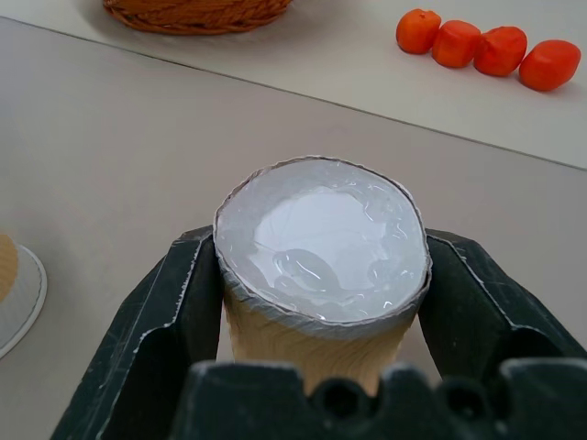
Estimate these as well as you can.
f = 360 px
A string stretched from the surface at (515,163) to the surface at (497,308) would measure 0.223 m.
Judging by eye, the surface at (497,308) is 0.062 m from the camera.
Weighing the surface at (31,268) against the surface at (244,319) for camera distance, the nearer is the surface at (244,319).
Of the surface at (297,187) and the surface at (515,163), the shallower in depth is the surface at (297,187).
